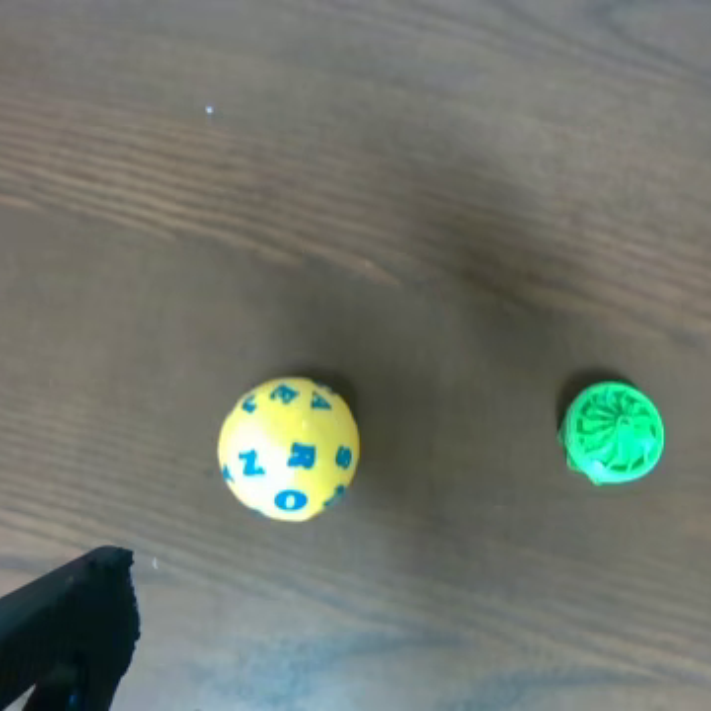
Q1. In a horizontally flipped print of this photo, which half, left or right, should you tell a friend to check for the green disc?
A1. Left

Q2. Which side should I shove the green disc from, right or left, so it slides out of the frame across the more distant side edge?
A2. Right

